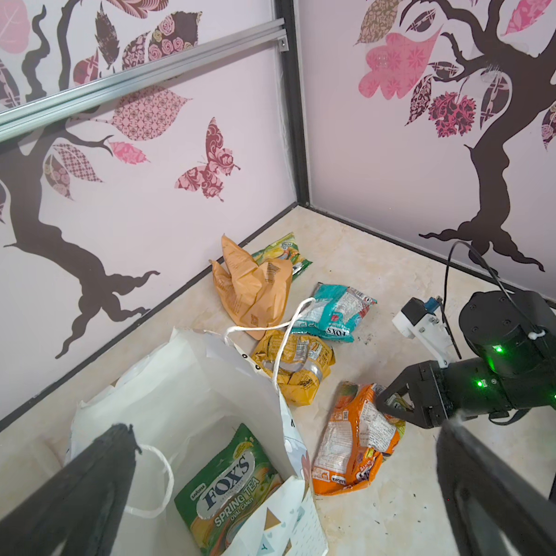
Question: If the orange packet at [361, 437] were moved farther out on its current side of the gripper, which way would it go in the image, right or left?
Answer: right

Question: Someone sees this photo reflected in a mirror. Which half, left or right, should they look at to find the part of the white paper bag at [194, 390]?
Answer: right

